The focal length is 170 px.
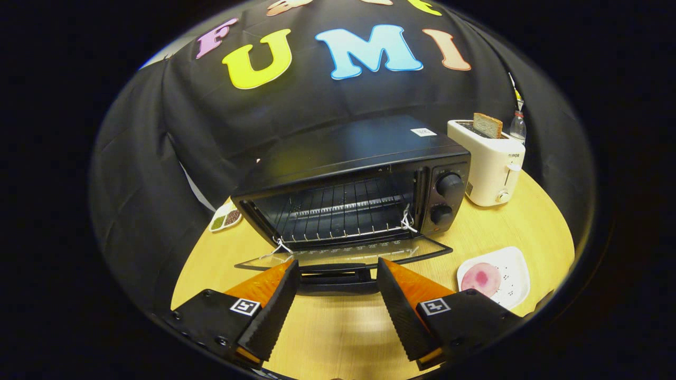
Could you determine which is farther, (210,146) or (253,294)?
(210,146)

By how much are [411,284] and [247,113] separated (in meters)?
0.69

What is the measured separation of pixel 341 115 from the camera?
51.8cm

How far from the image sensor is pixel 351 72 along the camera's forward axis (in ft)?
1.37

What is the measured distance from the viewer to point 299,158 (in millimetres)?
235

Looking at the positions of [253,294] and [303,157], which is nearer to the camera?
[253,294]

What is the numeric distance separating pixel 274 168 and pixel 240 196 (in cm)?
6.9

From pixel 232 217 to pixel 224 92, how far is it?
0.55 meters

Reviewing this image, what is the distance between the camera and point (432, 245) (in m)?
0.25

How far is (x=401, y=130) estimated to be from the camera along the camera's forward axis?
0.800 ft

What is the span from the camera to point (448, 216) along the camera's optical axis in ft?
0.66

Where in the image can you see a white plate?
[515,268]

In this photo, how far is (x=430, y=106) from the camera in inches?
18.94

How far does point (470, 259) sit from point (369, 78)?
0.62m

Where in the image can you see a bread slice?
(487, 125)

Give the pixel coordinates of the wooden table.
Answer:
[338,327]

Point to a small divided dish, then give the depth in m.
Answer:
(225, 217), 0.461 m

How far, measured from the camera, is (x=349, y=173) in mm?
176

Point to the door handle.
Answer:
(338,274)

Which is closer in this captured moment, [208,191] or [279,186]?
[279,186]

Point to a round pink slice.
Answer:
(481, 278)

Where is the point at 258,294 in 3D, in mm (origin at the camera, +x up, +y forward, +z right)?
(-71, 75, -51)

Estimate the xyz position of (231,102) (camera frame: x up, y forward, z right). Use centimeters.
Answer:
(39.8, 44.7, -42.5)
